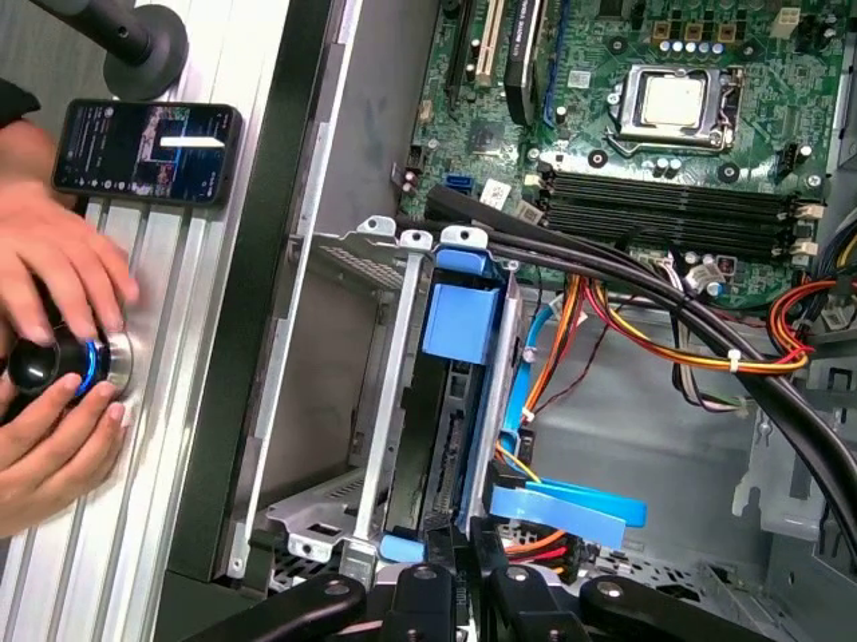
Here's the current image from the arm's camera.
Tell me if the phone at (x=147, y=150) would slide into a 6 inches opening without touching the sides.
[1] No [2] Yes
[2] Yes
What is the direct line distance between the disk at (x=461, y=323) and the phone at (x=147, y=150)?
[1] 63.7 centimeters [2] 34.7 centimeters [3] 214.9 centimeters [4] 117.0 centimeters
[2] 34.7 centimeters
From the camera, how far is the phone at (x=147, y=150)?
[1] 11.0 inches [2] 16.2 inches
[2] 16.2 inches
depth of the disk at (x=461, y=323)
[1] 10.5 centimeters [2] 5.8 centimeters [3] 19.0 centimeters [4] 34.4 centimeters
[3] 19.0 centimeters
